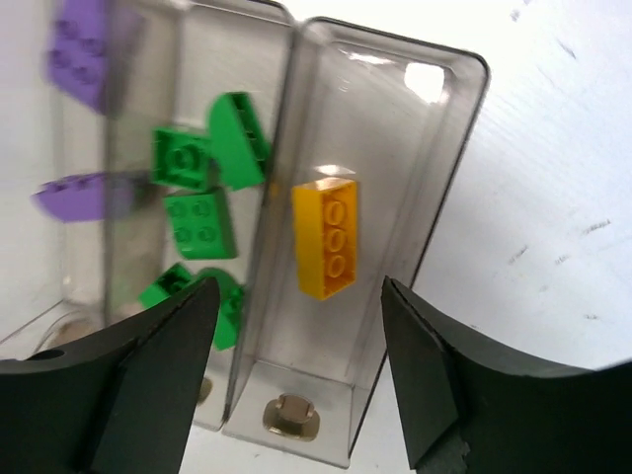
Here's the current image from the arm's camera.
Input: To put a marker next to the green brick at (198,216) on the side farthest from the orange-yellow brick at (323,202), should it go on the right or left of the green brick at (198,216) in the photo?
Output: left
Input: Which way do you tap the green brick at (198,216), left or right in this view, to close the gap between it and the orange-yellow brick at (323,202)?
Output: right
Input: If you slide a sheet of paper up over the printed photo from its bottom edge, which of the purple brick at (82,54) or the orange-yellow brick at (323,202) gets hidden first?
Output: the orange-yellow brick
